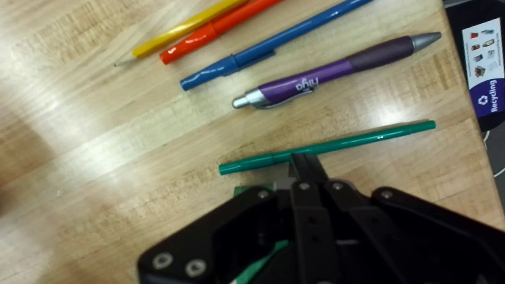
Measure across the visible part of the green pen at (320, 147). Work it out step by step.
Actual size ≈ 15.5 cm
Edges: (219, 170), (434, 122)
Apparent size = √((434 - 219)² + (170 - 122)²) = 220 px
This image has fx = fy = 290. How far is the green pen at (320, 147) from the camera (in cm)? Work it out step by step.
Depth = focal length · actual size / apparent size = 290 · 15.5 / 220 = 20.4 cm
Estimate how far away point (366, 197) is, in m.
0.130
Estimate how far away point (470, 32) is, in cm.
62.3
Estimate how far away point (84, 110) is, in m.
0.206
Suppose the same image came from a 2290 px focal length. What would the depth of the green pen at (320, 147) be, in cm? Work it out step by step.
Depth = focal length · actual size / apparent size = 2290 · 15.5 / 220 = 161.3 cm
